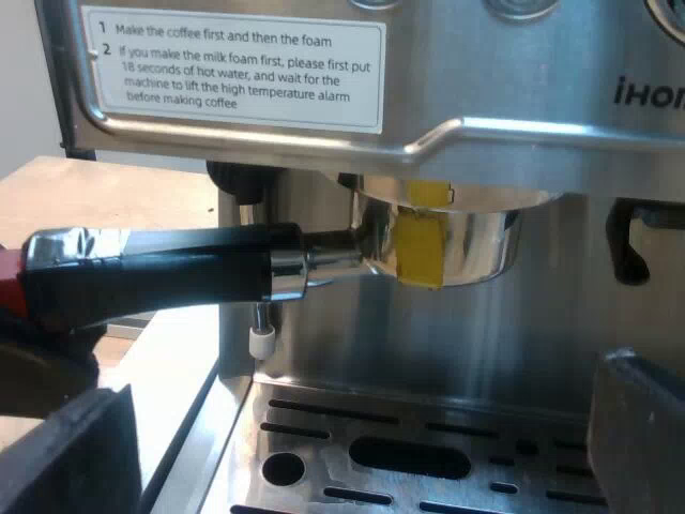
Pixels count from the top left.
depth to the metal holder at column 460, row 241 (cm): 21.7
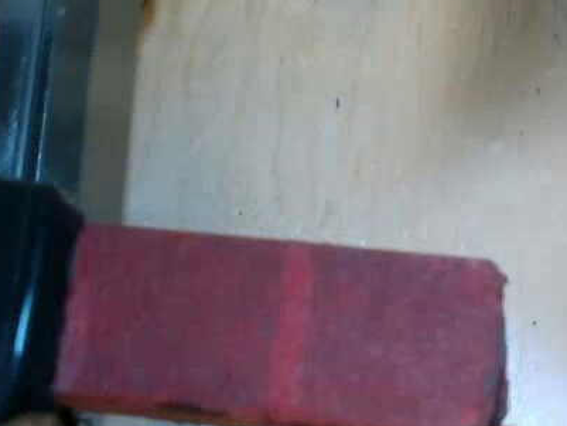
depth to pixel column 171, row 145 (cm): 31.1
